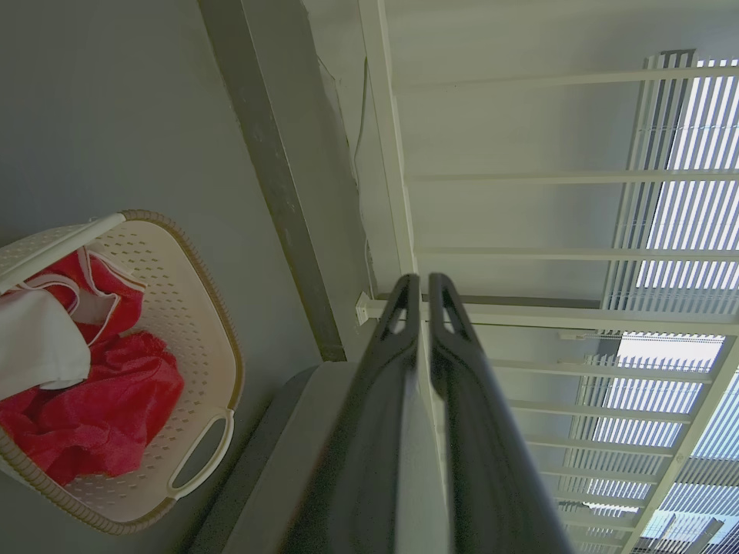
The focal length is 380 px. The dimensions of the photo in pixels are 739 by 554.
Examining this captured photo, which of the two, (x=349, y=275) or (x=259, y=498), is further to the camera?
(x=349, y=275)

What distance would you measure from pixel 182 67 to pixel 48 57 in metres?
0.197

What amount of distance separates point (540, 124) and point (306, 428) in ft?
2.866

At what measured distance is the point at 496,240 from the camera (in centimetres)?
109.2

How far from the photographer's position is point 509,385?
122.6cm

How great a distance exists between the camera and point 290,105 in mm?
742

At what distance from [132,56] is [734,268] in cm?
127.6

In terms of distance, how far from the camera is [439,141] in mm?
997

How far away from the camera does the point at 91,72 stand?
1.502 ft

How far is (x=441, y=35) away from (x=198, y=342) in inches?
30.55

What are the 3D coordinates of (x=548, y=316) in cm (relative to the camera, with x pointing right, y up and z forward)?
(47.6, -10.6, 96.5)

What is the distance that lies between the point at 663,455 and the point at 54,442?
1572mm

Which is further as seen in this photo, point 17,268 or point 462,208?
point 462,208

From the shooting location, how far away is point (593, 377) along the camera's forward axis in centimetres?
111.8

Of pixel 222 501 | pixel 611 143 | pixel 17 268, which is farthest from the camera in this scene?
pixel 611 143

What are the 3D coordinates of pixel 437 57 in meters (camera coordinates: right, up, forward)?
(0.156, 0.510, 0.842)

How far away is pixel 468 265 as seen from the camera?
116.9 cm

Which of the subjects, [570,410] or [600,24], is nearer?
[600,24]

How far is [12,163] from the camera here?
392 mm

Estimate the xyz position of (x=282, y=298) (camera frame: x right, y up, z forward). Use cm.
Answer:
(-19.1, -4.8, 86.5)

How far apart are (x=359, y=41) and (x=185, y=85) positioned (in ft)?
1.399

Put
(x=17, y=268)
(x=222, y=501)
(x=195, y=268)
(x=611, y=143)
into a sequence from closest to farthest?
(x=17, y=268) → (x=195, y=268) → (x=222, y=501) → (x=611, y=143)

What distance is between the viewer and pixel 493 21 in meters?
0.747
